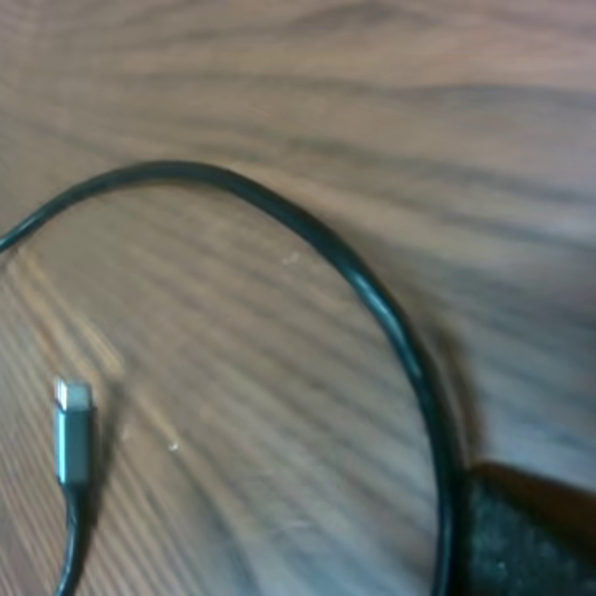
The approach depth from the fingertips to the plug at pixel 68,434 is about 5.7 cm.
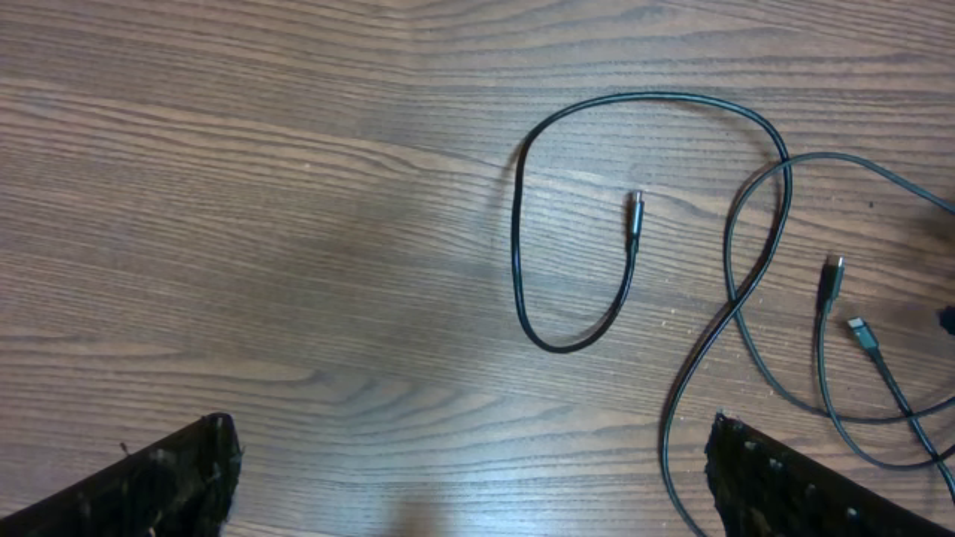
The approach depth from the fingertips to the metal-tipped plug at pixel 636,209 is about 24.6 cm.
